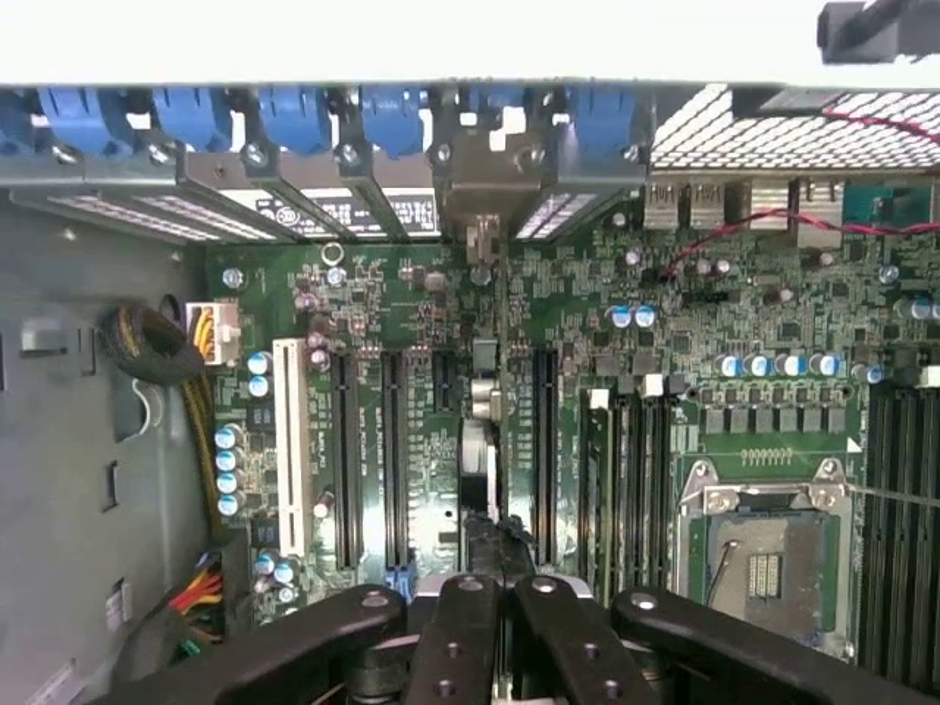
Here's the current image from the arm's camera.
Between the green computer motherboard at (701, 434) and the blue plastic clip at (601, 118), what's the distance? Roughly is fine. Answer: 7 inches
